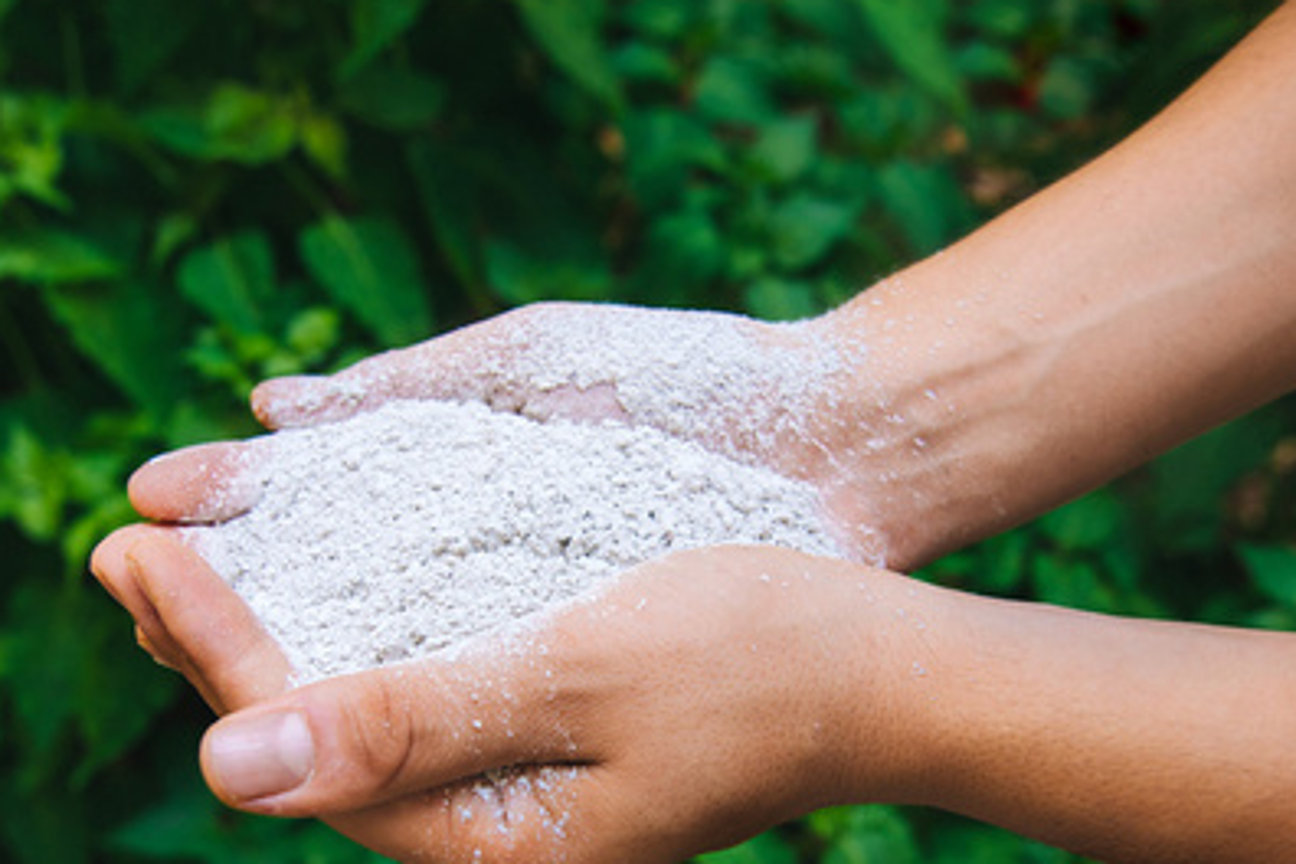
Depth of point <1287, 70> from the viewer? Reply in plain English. About 336 millimeters from the camera.
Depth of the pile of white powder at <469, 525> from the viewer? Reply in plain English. About 321 millimeters from the camera.
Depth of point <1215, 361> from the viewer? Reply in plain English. About 340 millimeters from the camera.
